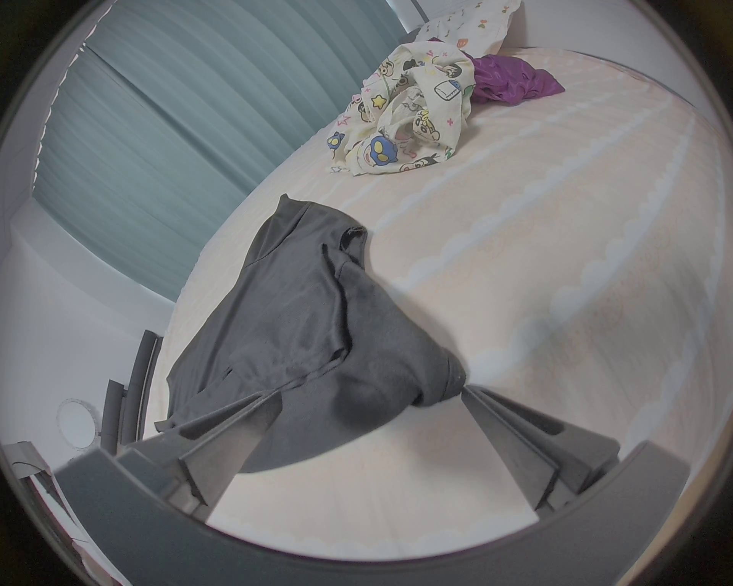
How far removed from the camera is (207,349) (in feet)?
0.90

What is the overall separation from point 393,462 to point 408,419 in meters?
0.03

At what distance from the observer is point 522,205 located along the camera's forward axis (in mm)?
116

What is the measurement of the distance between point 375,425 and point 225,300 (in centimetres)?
33.9

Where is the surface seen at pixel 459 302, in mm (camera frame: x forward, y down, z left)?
(114, 6, -56)

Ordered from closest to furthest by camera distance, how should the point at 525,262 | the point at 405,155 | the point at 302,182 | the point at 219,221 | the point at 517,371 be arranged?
1. the point at 517,371
2. the point at 525,262
3. the point at 405,155
4. the point at 302,182
5. the point at 219,221

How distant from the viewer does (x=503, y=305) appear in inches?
3.88

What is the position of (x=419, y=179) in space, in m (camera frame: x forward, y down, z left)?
(0.192, -0.122, -0.057)

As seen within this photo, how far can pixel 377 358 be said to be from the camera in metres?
0.12

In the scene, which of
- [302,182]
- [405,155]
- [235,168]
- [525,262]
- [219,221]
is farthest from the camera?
[219,221]

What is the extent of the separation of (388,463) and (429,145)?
30.5 centimetres

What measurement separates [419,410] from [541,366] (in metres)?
0.07

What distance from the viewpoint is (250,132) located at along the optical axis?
98.1cm

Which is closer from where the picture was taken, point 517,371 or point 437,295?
point 517,371

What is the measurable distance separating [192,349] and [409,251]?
0.47m

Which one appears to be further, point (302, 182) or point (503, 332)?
point (302, 182)

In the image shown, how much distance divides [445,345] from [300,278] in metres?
0.16

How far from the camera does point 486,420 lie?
2.59 inches

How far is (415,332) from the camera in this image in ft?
0.35

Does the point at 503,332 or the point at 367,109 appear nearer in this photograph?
the point at 503,332

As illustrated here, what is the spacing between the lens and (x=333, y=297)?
15.9cm

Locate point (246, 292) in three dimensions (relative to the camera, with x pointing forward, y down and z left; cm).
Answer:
(27.8, -0.1, 18.7)

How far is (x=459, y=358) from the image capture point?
99 mm
